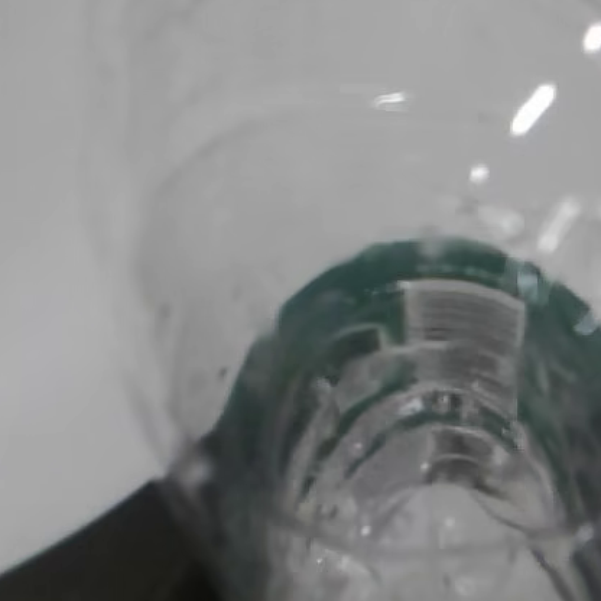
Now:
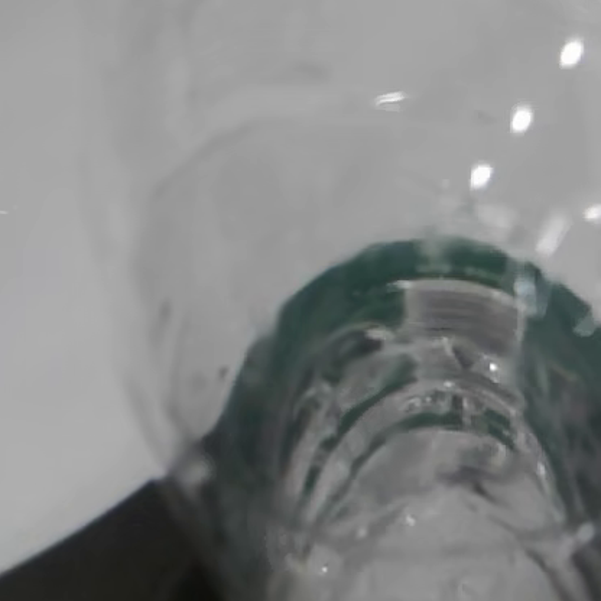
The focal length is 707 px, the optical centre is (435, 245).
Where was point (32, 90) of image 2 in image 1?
out of view
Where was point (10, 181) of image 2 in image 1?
out of view
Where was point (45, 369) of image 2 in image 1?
out of view
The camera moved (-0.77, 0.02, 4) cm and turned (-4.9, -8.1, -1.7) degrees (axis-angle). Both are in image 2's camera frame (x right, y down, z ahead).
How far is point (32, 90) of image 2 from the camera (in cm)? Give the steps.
In image 1: out of view, so can't triangulate
Depth by eye ≈ 23.5 cm
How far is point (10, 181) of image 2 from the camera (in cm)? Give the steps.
In image 1: out of view, so can't triangulate
Depth by eye ≈ 22.3 cm
